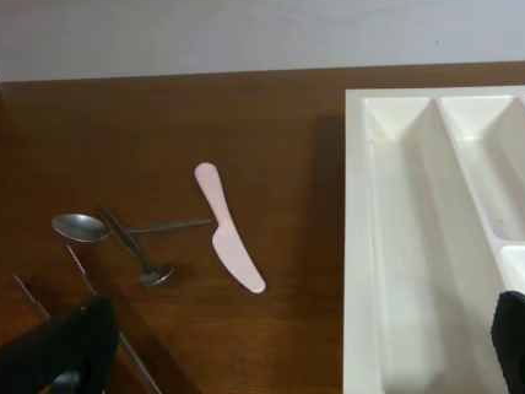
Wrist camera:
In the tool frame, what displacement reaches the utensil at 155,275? left by 11.7 centimeters, down by 13.0 centimeters, forward by 16.7 centimeters
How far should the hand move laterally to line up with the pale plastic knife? left by 6.5 centimeters
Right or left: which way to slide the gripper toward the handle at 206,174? left
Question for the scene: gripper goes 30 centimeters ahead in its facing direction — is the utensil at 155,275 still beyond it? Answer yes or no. no
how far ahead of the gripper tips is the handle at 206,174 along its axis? 29.0 centimeters
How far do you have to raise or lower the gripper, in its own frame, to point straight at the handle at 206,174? down by 10.6 centimeters
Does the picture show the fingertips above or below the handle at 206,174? below
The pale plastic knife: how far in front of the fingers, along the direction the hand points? 19.2 centimeters
